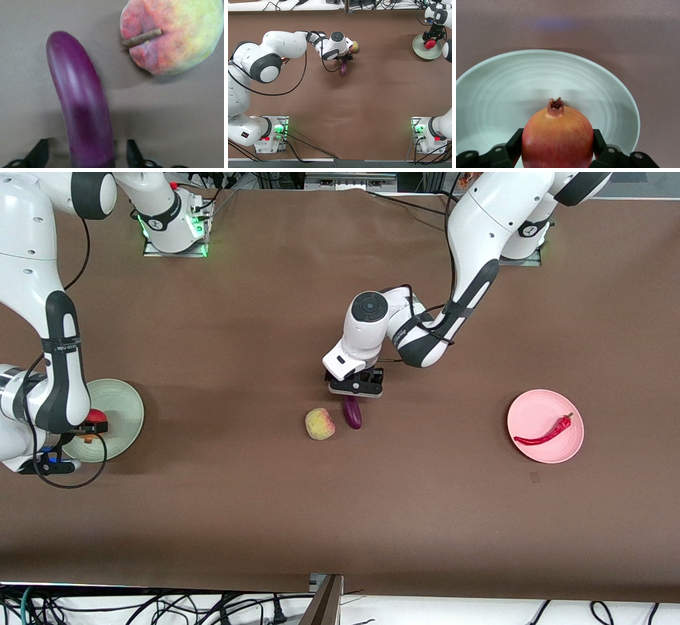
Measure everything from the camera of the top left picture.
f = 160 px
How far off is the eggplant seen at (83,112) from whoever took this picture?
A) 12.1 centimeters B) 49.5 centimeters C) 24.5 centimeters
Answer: A
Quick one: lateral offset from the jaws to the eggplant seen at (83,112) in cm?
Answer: 0.1 centimeters left
